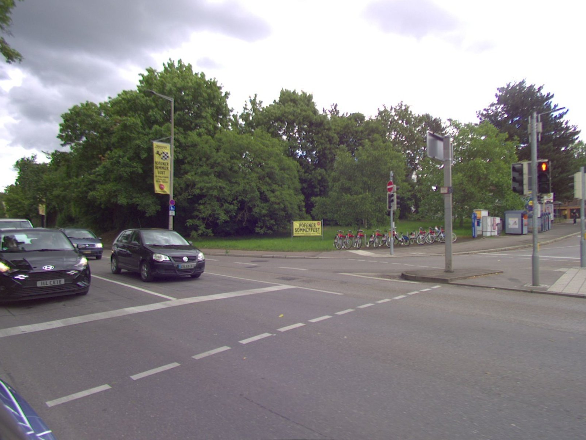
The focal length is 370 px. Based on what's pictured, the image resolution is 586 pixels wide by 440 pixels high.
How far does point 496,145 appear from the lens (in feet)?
109

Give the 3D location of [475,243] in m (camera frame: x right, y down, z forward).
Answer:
(11.46, 1.43, 22.59)

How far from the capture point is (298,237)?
30.3 meters

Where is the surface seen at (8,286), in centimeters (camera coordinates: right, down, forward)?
(-515, 117, 678)

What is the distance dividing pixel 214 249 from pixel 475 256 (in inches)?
609

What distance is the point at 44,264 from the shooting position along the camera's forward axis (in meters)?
7.23

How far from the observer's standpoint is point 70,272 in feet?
24.2

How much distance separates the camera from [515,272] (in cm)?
1119

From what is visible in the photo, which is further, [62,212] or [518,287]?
[62,212]

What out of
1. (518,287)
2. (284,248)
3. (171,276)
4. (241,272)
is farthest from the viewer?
(284,248)

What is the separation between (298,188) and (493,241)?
57.1ft

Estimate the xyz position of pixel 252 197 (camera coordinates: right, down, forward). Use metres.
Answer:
(-3.34, -1.78, 30.34)

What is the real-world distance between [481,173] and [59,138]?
40.4 metres

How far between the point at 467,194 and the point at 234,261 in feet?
74.9

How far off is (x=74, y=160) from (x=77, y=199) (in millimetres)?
3773

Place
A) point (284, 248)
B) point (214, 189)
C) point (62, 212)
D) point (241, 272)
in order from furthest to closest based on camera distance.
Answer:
point (62, 212), point (214, 189), point (284, 248), point (241, 272)

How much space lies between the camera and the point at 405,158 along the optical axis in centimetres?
2798

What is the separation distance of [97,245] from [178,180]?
11.8 meters

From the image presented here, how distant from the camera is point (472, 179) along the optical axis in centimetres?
3522

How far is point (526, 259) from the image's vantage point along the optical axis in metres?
15.1

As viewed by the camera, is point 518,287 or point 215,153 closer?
point 518,287

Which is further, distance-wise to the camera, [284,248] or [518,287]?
[284,248]

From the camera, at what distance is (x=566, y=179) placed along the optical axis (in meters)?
42.8
